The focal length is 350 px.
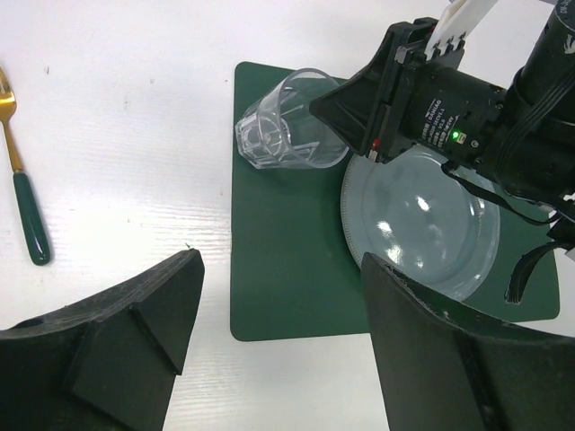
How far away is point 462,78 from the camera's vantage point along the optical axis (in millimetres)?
229

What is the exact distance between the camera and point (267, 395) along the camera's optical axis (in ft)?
1.128

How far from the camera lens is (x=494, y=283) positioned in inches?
17.59

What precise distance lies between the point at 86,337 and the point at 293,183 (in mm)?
324

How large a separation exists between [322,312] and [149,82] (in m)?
0.295

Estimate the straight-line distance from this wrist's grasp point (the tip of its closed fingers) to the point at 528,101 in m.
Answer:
0.164

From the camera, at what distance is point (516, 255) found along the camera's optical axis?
1.524 ft

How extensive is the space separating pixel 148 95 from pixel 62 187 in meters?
0.120

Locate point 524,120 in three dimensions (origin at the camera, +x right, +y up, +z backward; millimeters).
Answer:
(131, 55, -195)

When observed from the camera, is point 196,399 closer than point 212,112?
Yes

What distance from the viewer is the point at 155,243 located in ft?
1.089

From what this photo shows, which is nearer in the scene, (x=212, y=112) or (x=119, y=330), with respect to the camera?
(x=119, y=330)

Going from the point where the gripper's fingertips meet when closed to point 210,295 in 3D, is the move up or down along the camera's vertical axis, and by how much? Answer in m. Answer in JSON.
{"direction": "down", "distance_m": 0.058}

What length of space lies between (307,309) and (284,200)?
117mm

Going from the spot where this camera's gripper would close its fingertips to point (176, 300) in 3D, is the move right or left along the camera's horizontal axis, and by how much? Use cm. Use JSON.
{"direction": "left", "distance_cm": 3.3}

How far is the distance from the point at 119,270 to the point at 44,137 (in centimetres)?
13.8

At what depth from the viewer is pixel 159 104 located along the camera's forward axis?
0.351 metres

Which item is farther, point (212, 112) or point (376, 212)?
point (376, 212)

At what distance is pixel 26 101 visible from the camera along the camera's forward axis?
0.315 meters

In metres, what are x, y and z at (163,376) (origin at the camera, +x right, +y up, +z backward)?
(-0.039, -0.048, -0.106)

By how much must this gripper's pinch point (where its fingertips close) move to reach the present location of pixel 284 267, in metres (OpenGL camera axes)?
(-0.003, -0.034, -0.217)

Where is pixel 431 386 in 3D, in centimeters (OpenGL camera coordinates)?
(2.9, -3.5, -7.2)

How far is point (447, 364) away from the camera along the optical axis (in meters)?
0.064

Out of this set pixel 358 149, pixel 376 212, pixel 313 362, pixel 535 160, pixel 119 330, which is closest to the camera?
pixel 119 330

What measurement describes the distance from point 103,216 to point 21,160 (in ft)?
0.275

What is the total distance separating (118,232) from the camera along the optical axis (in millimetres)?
323

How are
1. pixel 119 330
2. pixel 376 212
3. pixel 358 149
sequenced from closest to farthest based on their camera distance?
pixel 119 330, pixel 358 149, pixel 376 212
